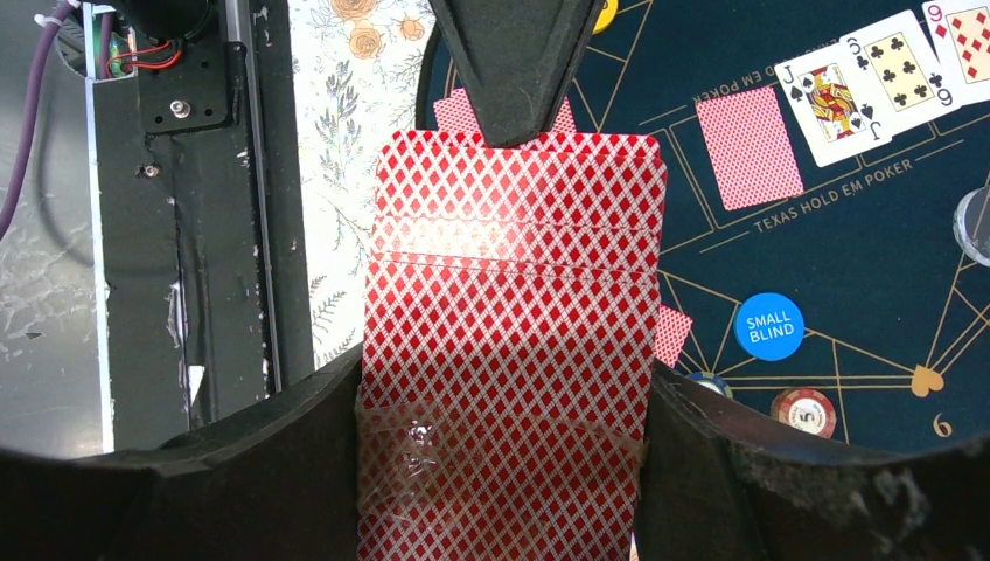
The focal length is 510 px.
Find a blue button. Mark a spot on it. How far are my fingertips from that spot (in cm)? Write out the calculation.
Where the fingertips would meet: pixel (497, 348), depth ≈ 14.9 cm
Blue button: pixel (768, 318), depth ≈ 37.2 cm
Forward = object depth − fingertip depth = 37.2 − 14.9 = 22.3 cm
Right of the fingertips ≈ 20.0 cm
Down from the fingertips ≈ 0.6 cm
Distance = √(forward² + right² + down²) = √(22.3² + 20.0² + 0.6²) = 30.0 cm
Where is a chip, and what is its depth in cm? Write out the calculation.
Location: (802, 408)
Edge pixels: (776, 398), (835, 420)
Size in the image = √((835 − 776)² + (420 − 398)²) = 63 px
Real size ≈ 4.3 cm
Depth = focal length × real size ÷ size in the image = 510 × 4.3 ÷ 63 = 34.8 cm
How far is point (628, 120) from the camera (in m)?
0.392
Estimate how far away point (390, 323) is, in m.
0.112
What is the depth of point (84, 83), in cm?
40.8
